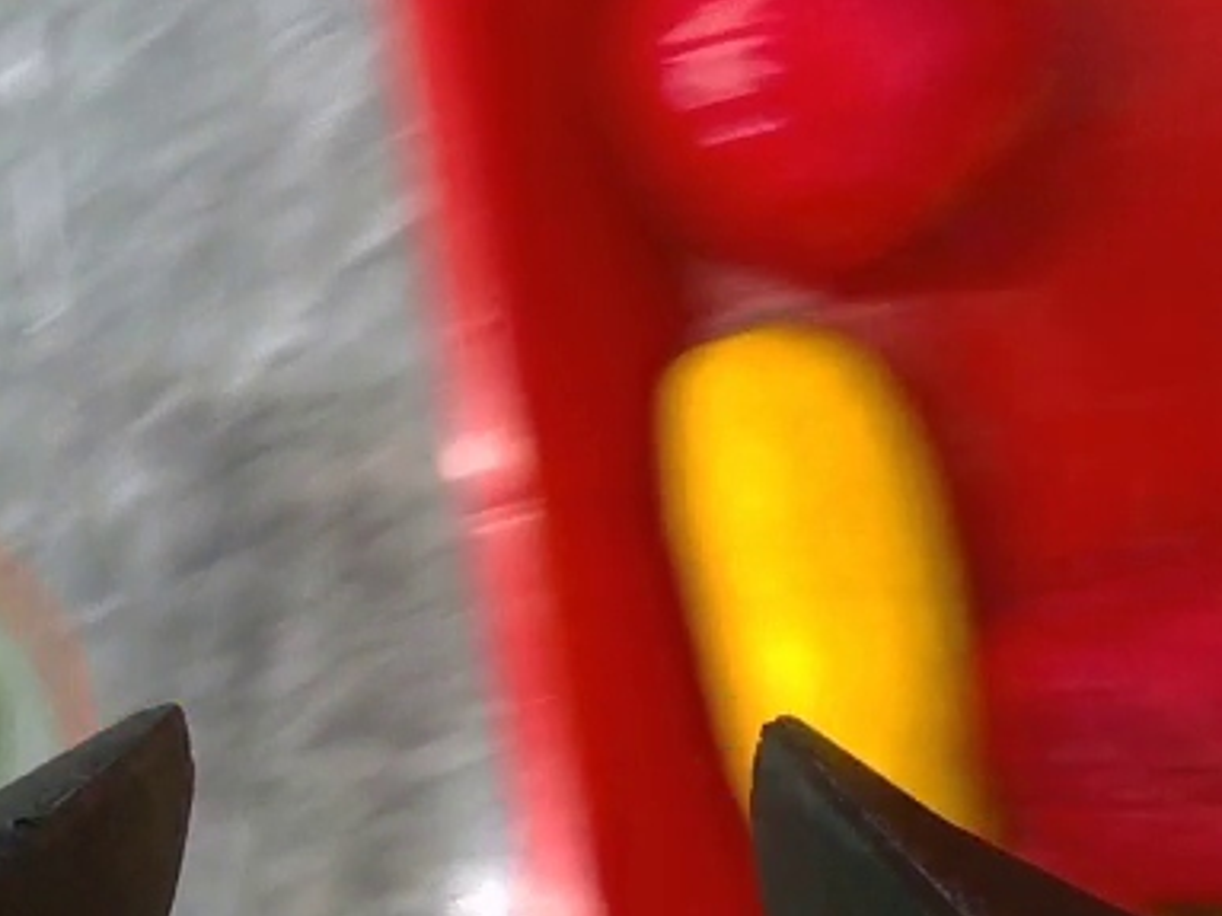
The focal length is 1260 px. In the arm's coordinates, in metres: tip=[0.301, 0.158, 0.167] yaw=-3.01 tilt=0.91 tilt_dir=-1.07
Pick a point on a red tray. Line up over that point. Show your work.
Red tray: at (1217, 317)
Going straight down, the gripper lands at: (712, 660)
Error right in the picture ≈ 0.090 m
Error up in the picture ≈ 0.069 m
Picture right, in the arm's axes = (cos(yaw), sin(yaw)) = (cos(-3.01), sin(-3.01)) = (-0.991, -0.131)
Picture up, in the arm's axes = (-sin(yaw), cos(yaw)) = (0.131, -0.991)
Move = error right × picture right + error up × picture up = 0.090 × (-0.991, -0.131) + 0.069 × (0.131, -0.991) = (-0.080, -0.080) m
Goal = tip + move = (0.301, 0.158) + (-0.080, -0.080) = (0.221, 0.078) m
Length of the move = √((-0.080)² + (-0.080)²) = 0.113 m
Lined up already (within 0.02 m)? 0.113 ≥ 0.02, so no
